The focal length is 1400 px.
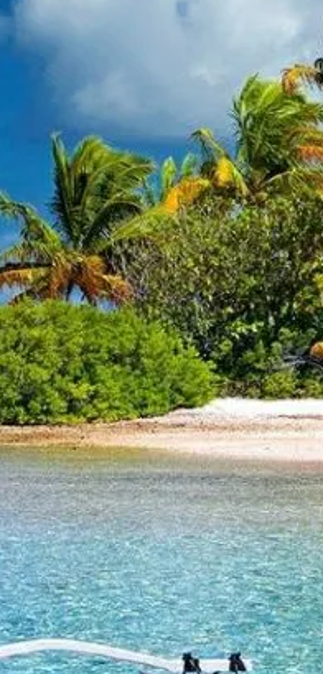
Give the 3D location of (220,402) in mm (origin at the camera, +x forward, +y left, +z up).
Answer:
(26800, -1119, -1258)

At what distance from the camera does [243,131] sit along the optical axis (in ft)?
114

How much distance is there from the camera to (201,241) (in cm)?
2940

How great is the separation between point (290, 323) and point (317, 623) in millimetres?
20590

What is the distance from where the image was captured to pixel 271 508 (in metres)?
14.5

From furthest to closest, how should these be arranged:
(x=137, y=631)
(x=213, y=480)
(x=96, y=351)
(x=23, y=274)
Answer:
(x=23, y=274) → (x=96, y=351) → (x=213, y=480) → (x=137, y=631)

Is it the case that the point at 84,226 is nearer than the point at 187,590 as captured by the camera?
No

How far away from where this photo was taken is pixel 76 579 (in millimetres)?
10783

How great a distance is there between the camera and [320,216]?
94.6 feet

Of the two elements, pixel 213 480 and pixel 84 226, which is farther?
pixel 84 226

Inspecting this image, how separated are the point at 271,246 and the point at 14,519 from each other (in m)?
15.8

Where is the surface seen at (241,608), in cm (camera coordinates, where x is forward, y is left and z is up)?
(946, -54, -183)

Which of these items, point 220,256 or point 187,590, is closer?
point 187,590

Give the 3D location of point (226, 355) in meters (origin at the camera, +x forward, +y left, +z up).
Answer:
(29.18, -1.36, -0.38)

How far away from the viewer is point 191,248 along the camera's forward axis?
29.4m

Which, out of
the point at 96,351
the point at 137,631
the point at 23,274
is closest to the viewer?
the point at 137,631

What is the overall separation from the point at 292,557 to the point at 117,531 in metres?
2.28

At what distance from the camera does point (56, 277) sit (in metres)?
33.9

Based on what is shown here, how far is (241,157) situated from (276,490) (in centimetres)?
2006

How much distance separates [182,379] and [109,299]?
27.0 ft

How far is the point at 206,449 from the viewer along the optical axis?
21195 mm

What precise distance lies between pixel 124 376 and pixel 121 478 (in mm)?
8223

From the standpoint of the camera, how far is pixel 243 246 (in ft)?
95.4
